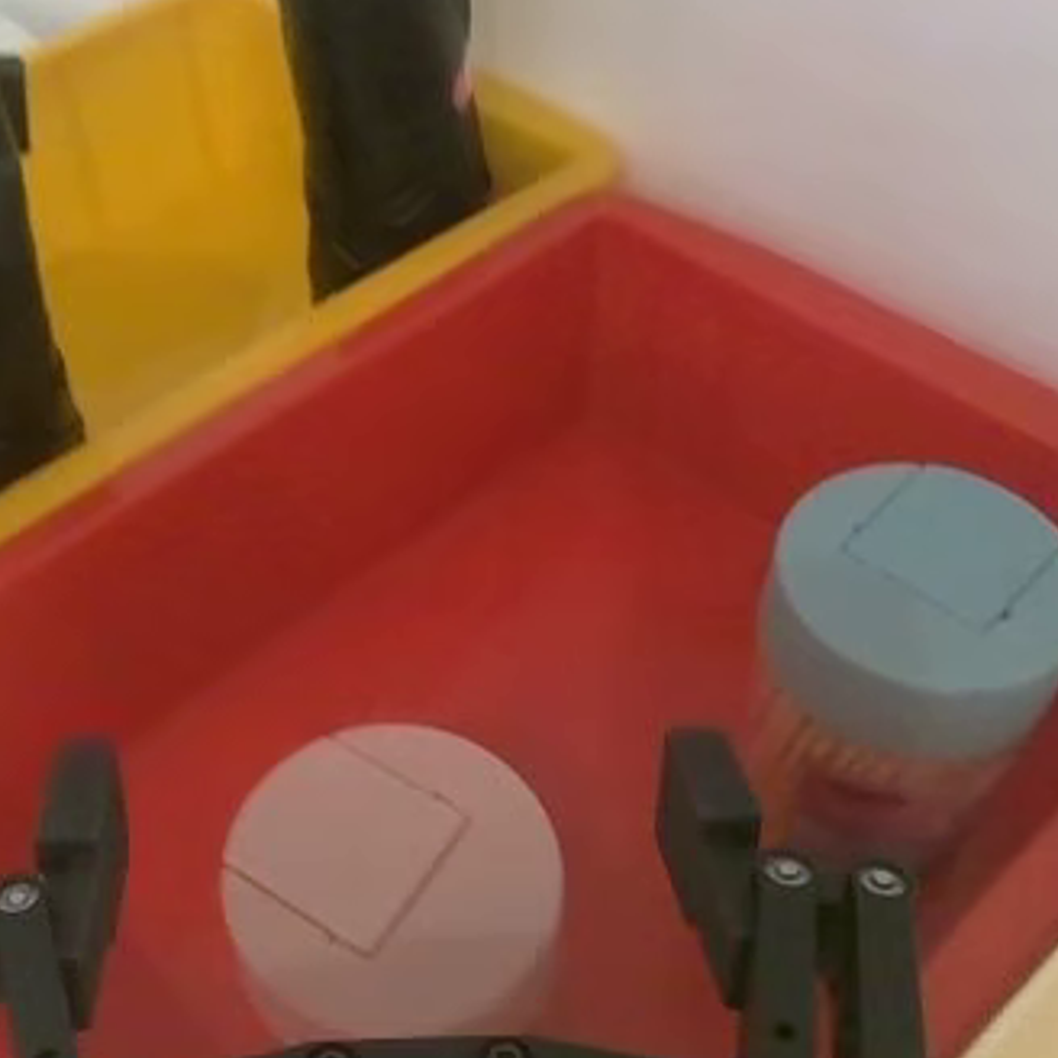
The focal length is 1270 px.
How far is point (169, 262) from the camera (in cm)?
43.7
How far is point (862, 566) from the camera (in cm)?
20.9
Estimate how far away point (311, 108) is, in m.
0.305
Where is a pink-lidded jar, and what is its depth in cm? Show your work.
Position in the image: (382, 875)
Endpoints: (222, 886), (564, 870)
Span in the image = √((564 - 222)² + (886 - 870)²) = 342 px
Actual span ≈ 4.9 cm
Distance from the camera = focal length × actual span / span in the image = 1270 × 4.9 / 342 = 18.2 cm
